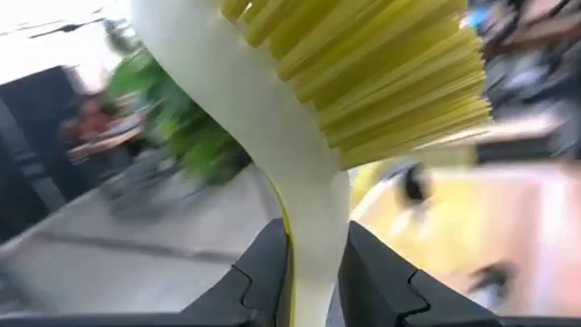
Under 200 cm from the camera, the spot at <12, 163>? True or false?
false
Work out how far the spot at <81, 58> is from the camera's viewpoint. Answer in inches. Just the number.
136.8
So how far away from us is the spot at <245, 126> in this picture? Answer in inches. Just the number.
3.2
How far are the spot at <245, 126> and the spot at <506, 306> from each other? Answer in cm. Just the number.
46.2
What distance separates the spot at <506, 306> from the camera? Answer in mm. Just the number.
424
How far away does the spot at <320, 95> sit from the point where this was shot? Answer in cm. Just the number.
8.0
